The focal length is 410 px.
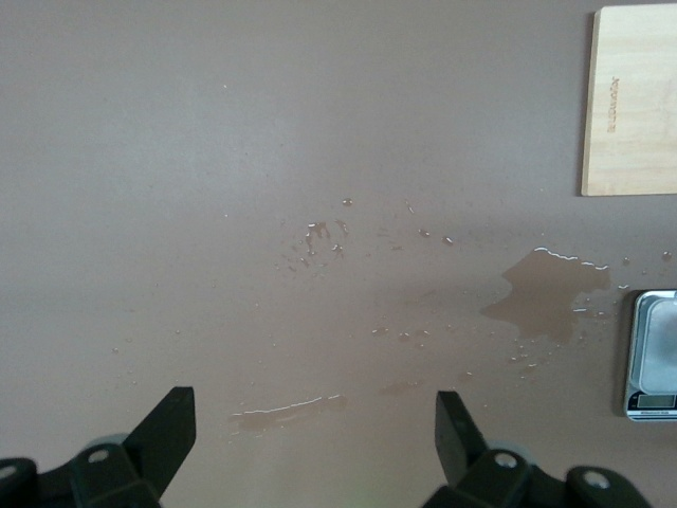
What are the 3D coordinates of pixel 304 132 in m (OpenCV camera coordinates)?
(-0.052, -0.174, 0.566)

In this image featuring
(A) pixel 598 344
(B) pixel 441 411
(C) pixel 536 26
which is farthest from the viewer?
(A) pixel 598 344

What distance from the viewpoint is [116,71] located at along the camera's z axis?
55.3cm

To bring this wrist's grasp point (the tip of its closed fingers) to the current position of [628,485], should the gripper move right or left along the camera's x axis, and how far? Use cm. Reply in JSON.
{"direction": "right", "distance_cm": 8.2}

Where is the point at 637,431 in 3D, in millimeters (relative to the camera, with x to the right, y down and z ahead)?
(468, 273, 644)

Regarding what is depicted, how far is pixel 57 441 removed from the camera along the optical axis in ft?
2.149

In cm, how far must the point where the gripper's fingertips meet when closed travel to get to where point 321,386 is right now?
49.1

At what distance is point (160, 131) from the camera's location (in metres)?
0.567

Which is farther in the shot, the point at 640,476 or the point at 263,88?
the point at 640,476

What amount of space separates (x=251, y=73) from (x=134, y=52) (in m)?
0.159

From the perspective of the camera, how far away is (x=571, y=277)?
1.969 feet

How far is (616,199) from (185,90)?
2.040ft

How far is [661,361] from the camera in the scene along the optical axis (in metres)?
0.582

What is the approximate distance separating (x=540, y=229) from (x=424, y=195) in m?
0.175

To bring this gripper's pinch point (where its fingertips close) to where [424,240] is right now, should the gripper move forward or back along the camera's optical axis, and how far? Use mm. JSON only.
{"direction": "forward", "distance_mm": 428}

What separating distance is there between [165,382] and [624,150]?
749mm

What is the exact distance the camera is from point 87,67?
1.811ft

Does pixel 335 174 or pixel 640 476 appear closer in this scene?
pixel 335 174

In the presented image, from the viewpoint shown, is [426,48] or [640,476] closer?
[426,48]

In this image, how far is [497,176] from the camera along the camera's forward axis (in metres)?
0.575

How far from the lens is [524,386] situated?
63.2cm

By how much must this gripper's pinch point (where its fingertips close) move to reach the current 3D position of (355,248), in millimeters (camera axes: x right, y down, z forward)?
(31, -77, 431)

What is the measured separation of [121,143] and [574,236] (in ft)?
2.163

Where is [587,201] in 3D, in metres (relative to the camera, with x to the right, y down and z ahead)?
(0.350, -0.081, 0.580)

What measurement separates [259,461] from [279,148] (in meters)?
0.492

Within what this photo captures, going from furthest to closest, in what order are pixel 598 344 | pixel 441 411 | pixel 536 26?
1. pixel 598 344
2. pixel 536 26
3. pixel 441 411

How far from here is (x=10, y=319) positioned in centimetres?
61.9
